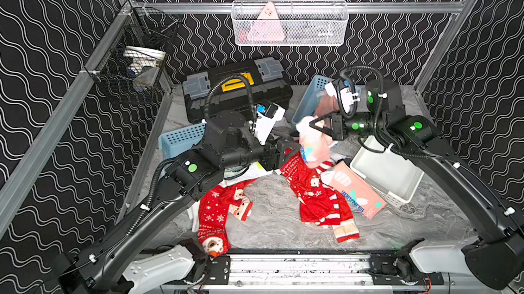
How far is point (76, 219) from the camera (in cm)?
70.7
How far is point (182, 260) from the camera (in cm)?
61.4
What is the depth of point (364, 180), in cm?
85.8
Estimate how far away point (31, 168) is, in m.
0.538
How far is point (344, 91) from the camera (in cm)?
62.2
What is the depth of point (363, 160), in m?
0.981
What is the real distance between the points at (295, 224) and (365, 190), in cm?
25.1
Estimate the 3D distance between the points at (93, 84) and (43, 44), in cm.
14.6
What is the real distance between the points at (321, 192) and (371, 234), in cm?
19.6
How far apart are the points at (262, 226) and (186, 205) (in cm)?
44.4
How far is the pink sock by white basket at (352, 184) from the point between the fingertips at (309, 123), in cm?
31.5
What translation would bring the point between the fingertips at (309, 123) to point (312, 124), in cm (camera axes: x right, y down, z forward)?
0.5, 0.1, -0.9
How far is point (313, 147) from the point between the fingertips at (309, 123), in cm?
7.2
